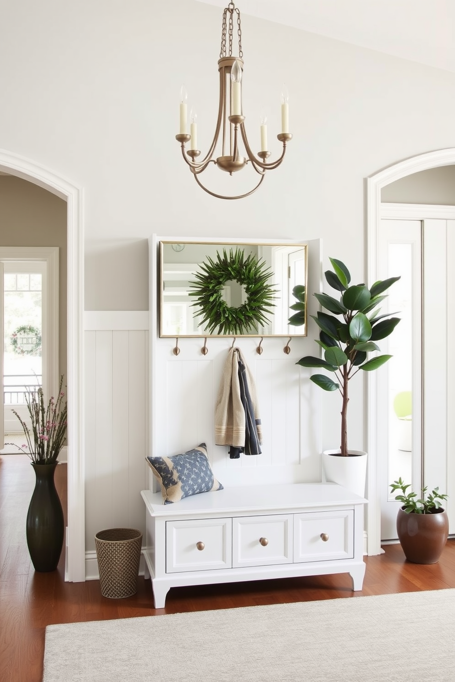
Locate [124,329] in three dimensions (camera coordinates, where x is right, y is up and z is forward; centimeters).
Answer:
(-57, 6, 362)

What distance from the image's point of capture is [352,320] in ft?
11.3

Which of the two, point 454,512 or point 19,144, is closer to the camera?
point 19,144

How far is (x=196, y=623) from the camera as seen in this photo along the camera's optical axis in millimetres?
2953

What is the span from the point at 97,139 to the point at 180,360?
4.32 ft

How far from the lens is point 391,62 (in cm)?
399

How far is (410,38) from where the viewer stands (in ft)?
12.4

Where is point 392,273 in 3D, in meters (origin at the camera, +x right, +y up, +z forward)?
(1.09, 0.44, 4.27)

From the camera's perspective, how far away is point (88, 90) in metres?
3.57

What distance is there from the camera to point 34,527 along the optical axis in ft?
11.7

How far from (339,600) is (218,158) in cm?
228

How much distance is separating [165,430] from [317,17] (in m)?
2.51

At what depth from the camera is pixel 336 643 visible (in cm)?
277

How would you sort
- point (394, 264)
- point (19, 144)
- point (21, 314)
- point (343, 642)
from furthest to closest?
1. point (21, 314)
2. point (394, 264)
3. point (19, 144)
4. point (343, 642)

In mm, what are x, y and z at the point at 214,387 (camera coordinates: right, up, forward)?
(-71, -260, 3633)

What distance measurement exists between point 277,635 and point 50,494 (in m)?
1.54

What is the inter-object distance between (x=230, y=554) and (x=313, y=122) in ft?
8.29

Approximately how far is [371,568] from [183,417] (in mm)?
1400

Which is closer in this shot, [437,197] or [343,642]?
[343,642]

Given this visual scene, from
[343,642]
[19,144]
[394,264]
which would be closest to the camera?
[343,642]

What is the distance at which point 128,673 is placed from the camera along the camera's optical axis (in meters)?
2.53

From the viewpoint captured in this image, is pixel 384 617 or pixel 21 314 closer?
pixel 384 617

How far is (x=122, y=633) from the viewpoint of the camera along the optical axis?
2852mm
